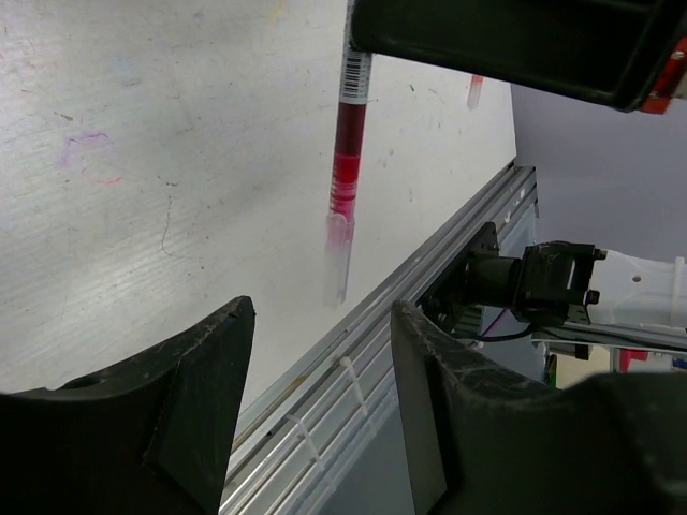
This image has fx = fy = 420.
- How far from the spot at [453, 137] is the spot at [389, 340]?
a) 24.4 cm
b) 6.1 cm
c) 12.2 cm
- a
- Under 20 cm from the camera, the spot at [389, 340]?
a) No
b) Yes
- a
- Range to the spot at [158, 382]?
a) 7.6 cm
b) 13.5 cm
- a
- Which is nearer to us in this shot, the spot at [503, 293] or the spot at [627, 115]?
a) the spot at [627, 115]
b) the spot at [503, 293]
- b
